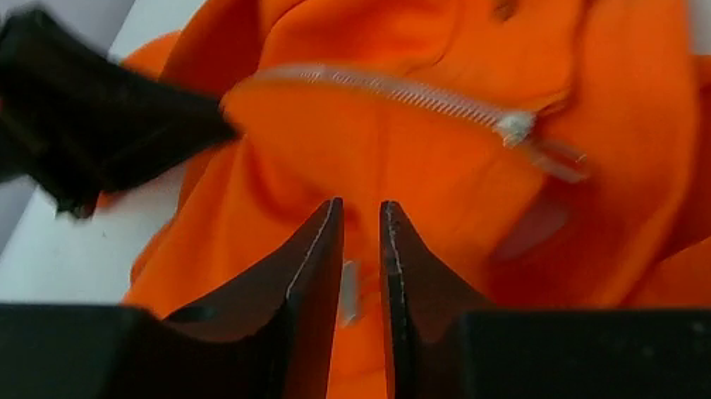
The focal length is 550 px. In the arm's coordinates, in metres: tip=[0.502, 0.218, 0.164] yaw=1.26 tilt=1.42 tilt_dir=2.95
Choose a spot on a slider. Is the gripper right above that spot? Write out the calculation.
Slider: at (515, 127)
Going straight down, the gripper lands at: (514, 285)
Gap right in the image ≈ 0.022 m
Gap up in the image ≈ 0.048 m
Image right, in the arm's axes = (cos(yaw), sin(yaw)) = (cos(1.26), sin(1.26)) = (0.306, 0.952)
Image up, in the arm's axes = (-sin(yaw), cos(yaw)) = (-0.952, 0.306)
Move = gap right × image right + gap up × image up = 0.022 × (0.306, 0.952) + 0.048 × (-0.952, 0.306) = (-0.039, 0.036) m
Goal = tip + move = (0.502, 0.218) + (-0.039, 0.036) = (0.463, 0.254) m
Distance to move = √((-0.039)² + 0.036²) = 0.053 m
Lined up (within 0.02 m)? 0.053 ≥ 0.02, so no
